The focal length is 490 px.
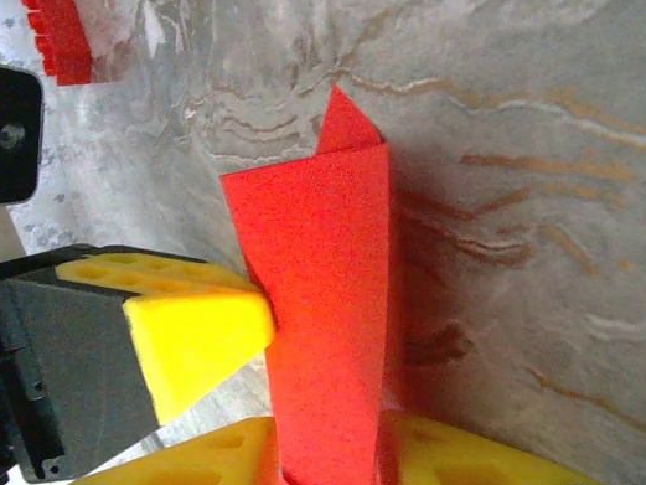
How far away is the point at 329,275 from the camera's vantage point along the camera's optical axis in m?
0.11

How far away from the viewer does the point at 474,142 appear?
6.7 centimetres

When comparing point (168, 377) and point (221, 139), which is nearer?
point (168, 377)

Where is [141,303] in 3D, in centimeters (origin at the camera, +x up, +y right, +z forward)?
(-1.5, -4.5, 12.1)

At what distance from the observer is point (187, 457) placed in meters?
0.07

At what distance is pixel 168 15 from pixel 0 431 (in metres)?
0.14

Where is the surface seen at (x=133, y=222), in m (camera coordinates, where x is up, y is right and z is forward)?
(0.012, -0.118, 0.301)

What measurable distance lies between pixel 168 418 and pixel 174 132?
0.10 m

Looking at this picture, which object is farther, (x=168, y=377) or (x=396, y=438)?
(x=168, y=377)

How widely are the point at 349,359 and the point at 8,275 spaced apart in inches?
4.19

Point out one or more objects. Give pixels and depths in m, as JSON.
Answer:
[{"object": "red block", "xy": [56, 19], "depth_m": 0.270}, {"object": "folded paper", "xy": [329, 328], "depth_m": 0.111}]

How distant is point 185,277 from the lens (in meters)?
0.14

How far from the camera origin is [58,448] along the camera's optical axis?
0.458 feet

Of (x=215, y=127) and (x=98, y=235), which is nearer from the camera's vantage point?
(x=215, y=127)

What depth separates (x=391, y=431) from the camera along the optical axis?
81mm

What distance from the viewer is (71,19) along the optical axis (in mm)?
274

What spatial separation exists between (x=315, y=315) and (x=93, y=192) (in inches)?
14.85

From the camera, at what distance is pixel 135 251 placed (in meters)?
0.17
